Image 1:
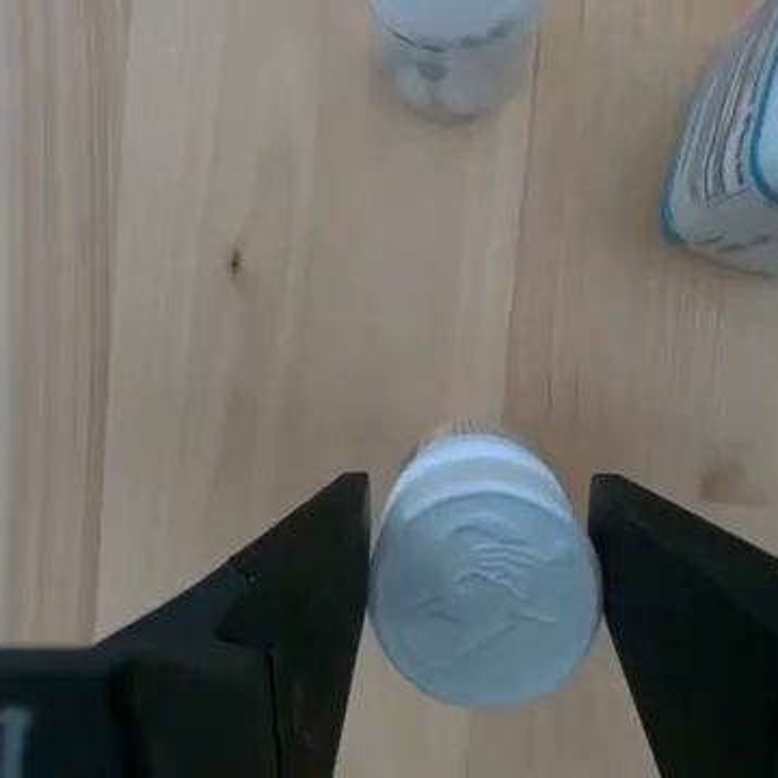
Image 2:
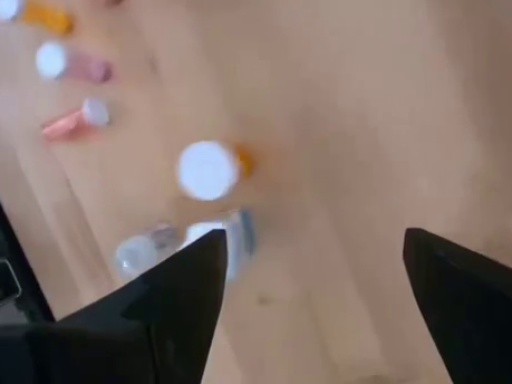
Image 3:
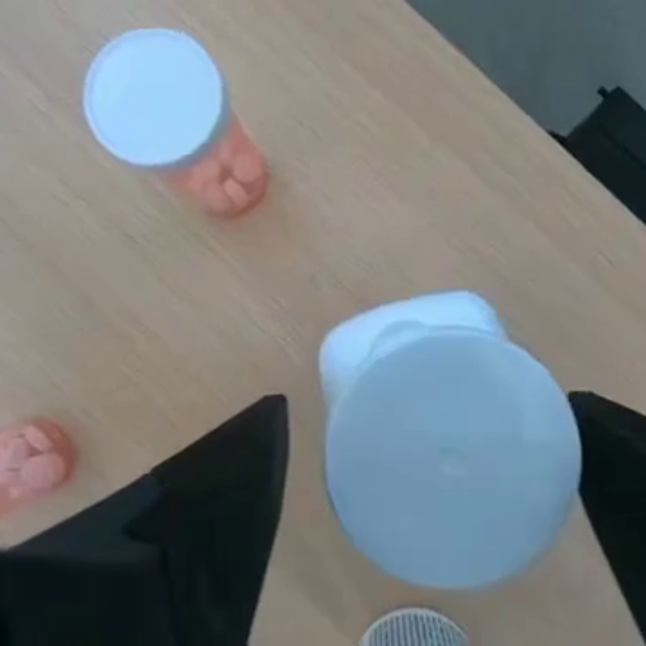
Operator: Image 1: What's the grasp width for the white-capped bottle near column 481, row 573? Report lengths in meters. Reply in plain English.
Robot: Looks like 0.030 m.
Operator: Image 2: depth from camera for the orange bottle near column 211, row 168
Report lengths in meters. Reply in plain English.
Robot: The depth is 0.270 m.
